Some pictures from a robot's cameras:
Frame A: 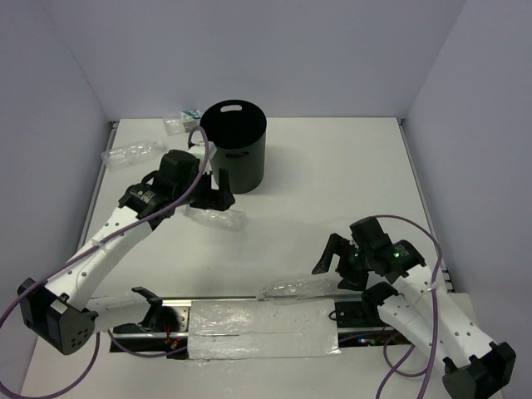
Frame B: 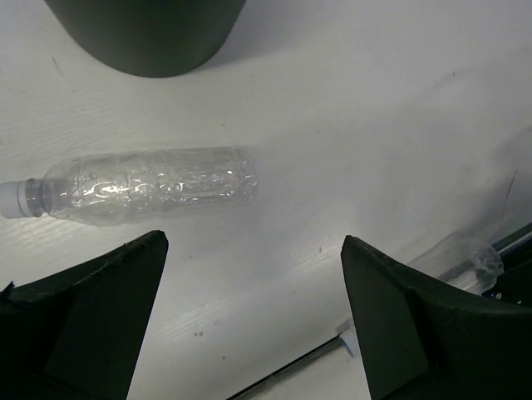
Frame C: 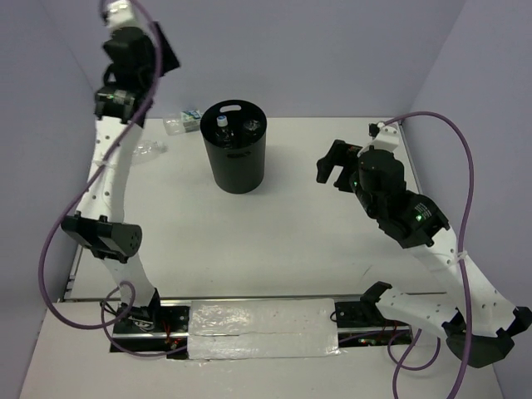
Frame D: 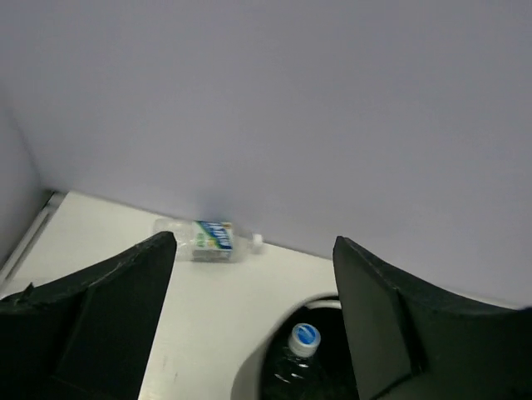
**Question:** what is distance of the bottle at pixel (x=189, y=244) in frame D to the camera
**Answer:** 57.3cm.

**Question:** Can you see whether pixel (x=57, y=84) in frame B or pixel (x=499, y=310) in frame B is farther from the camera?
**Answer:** Pixel (x=57, y=84) in frame B.

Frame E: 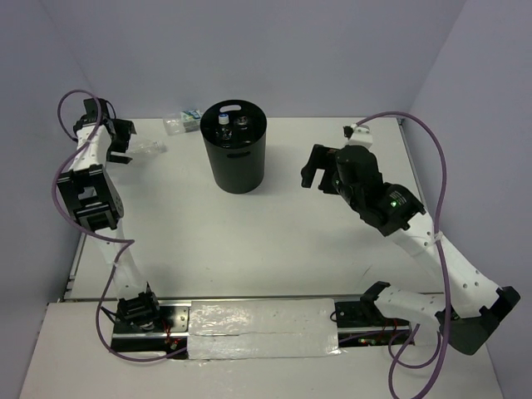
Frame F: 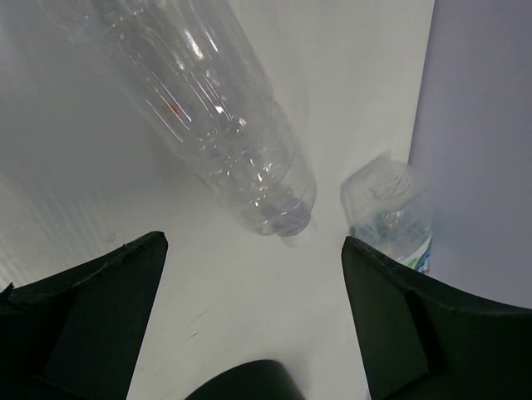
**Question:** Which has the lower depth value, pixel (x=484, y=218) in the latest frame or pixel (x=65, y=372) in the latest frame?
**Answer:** Pixel (x=65, y=372) in the latest frame.

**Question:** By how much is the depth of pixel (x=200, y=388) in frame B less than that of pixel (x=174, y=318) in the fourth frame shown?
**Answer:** 19.1cm.

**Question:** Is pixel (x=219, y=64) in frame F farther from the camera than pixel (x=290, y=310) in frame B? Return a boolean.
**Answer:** False

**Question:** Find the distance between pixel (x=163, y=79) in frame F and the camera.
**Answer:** 18.1cm.

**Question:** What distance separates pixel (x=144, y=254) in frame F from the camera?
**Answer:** 12.7cm.

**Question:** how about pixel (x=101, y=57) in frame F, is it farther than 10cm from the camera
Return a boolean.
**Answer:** True

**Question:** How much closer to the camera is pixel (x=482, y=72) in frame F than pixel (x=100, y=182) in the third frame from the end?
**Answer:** 35.2cm.

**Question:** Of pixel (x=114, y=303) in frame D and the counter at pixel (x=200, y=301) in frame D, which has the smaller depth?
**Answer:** Pixel (x=114, y=303) in frame D.

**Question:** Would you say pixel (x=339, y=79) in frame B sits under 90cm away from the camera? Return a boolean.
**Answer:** True

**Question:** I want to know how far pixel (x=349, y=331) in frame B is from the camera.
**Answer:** 40.0cm.

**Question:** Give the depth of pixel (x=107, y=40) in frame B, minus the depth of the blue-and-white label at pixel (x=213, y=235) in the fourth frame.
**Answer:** -32.6cm.

